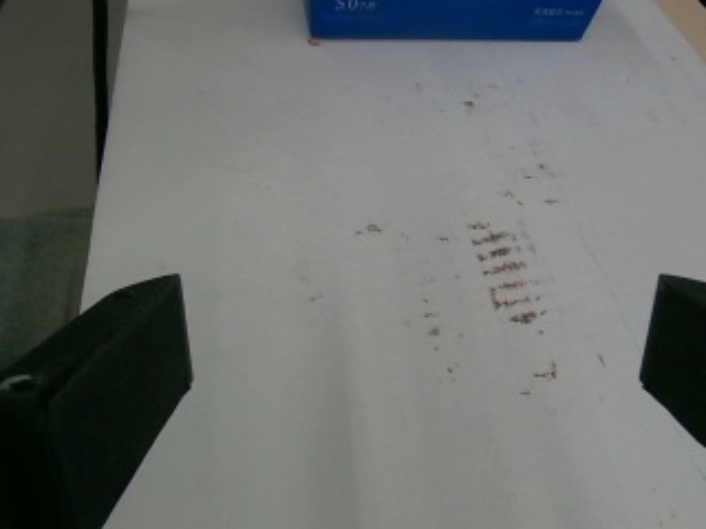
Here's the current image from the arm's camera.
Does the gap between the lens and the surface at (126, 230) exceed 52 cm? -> No.
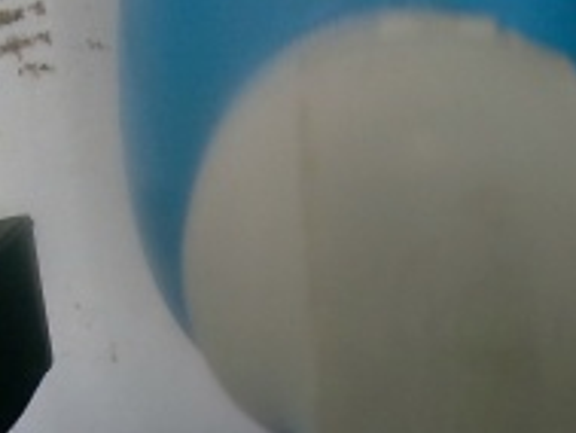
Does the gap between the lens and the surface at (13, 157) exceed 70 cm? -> No.
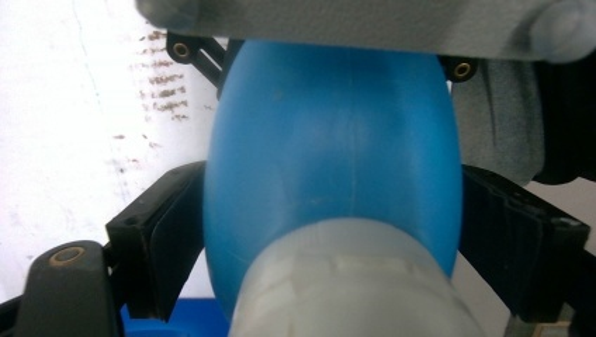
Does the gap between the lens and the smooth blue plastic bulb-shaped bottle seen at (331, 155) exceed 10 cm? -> No.
